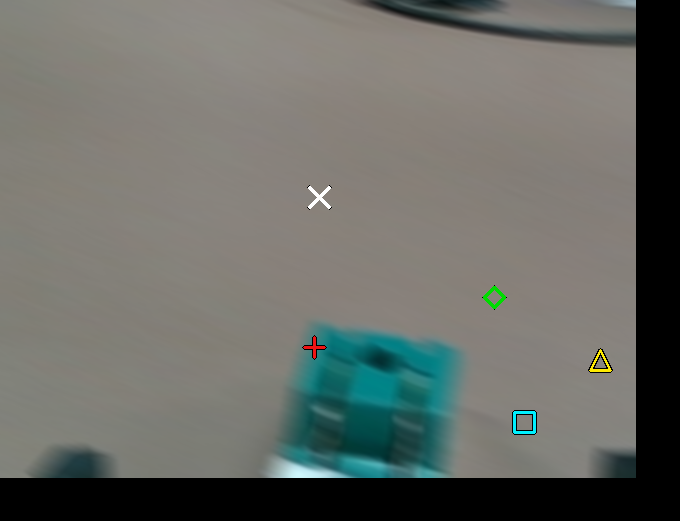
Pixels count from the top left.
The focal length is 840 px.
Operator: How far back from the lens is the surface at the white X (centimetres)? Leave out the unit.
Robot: 38.5
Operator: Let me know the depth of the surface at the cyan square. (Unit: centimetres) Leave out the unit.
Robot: 28.0
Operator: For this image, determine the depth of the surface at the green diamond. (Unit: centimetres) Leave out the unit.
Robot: 33.0
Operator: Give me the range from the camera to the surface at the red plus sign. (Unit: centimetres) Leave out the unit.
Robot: 24.4
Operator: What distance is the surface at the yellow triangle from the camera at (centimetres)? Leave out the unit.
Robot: 30.2
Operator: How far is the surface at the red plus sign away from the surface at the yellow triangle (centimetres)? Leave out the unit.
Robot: 12.0
